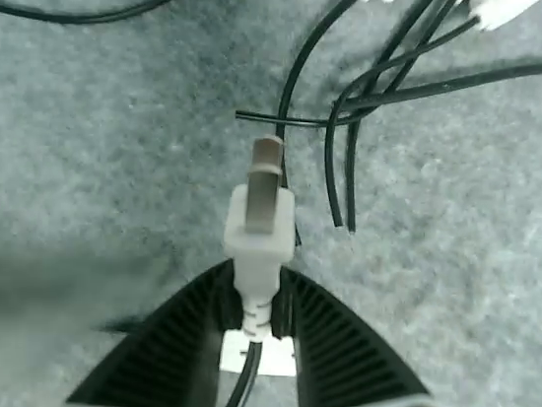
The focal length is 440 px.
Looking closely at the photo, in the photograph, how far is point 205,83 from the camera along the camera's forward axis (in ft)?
0.68

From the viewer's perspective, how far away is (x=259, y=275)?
0.10 metres

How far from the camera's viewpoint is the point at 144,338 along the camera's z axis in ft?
0.31

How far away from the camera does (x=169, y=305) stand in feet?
0.34

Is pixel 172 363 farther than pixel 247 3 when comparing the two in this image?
No

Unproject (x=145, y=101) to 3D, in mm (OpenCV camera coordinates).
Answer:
(-58, -47, 206)

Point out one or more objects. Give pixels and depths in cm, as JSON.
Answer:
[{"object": "white two-prong plug", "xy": [258, 218], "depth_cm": 9.1}]

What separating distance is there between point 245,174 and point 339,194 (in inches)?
1.74

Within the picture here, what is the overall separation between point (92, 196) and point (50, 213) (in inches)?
0.80

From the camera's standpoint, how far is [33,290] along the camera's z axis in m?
0.21

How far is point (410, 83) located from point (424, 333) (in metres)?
0.12

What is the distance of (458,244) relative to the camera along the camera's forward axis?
0.661 ft

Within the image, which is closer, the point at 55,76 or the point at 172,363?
the point at 172,363

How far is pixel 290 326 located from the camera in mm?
112

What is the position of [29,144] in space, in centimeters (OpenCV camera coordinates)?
(-11.0, -2.7, 20.8)

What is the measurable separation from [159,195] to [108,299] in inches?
2.05

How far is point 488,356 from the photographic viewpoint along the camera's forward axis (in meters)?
0.20
